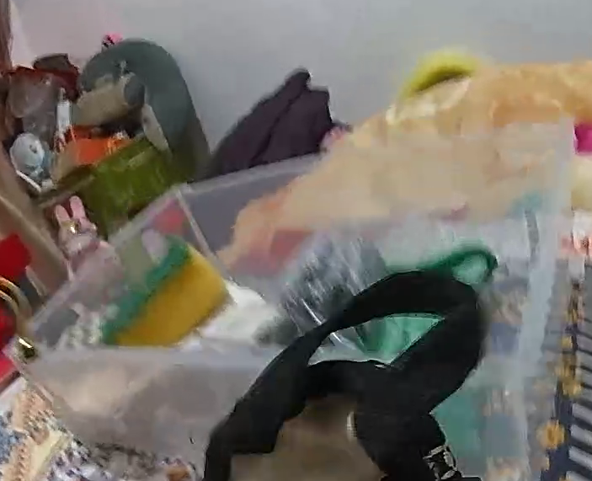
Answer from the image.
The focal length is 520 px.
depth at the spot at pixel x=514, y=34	4.4 feet
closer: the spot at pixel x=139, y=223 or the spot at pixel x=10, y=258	The spot at pixel x=139, y=223
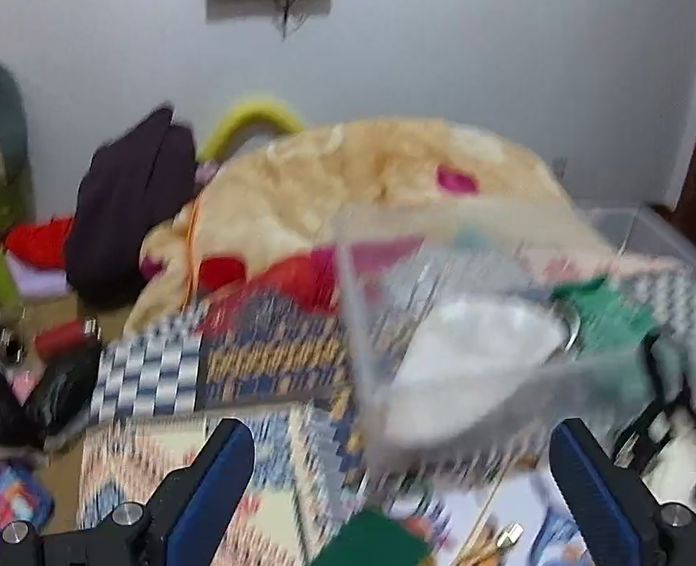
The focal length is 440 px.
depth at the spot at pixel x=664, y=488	0.5 feet
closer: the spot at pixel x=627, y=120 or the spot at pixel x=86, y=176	The spot at pixel x=86, y=176
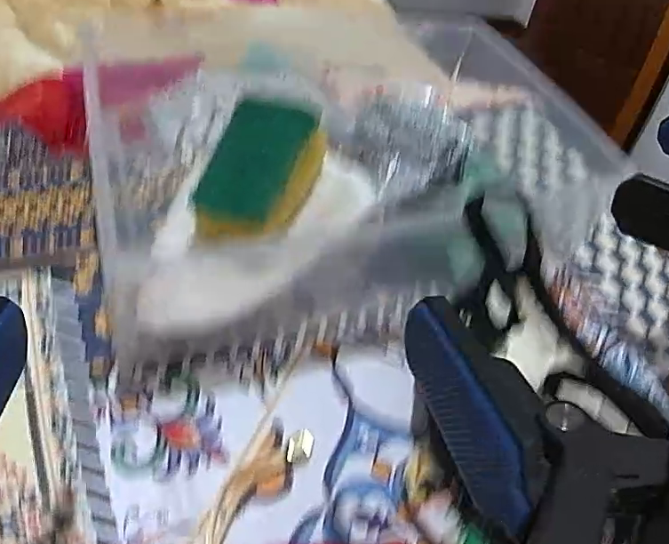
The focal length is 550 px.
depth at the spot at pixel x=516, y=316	0.7 feet
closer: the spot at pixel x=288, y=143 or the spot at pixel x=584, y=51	The spot at pixel x=288, y=143
